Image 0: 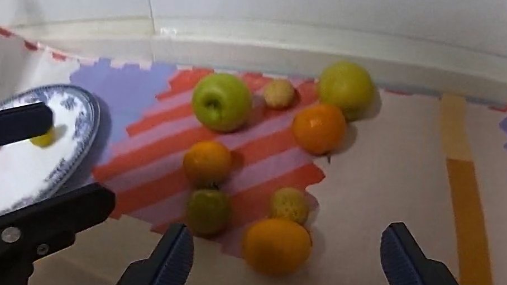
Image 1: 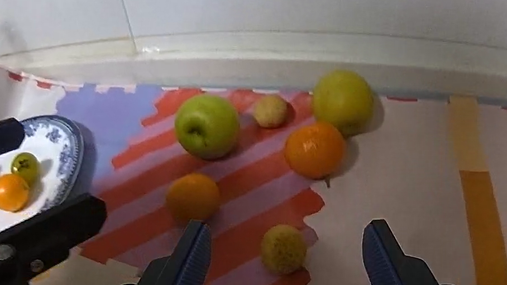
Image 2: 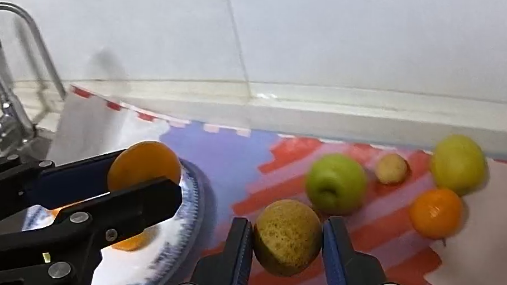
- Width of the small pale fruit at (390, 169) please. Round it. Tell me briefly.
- In reality, the small pale fruit at (390, 169) is 0.03 metres wide.
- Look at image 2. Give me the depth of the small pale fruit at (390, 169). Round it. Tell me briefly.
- Measured from the camera, the small pale fruit at (390, 169) is 0.28 metres away.
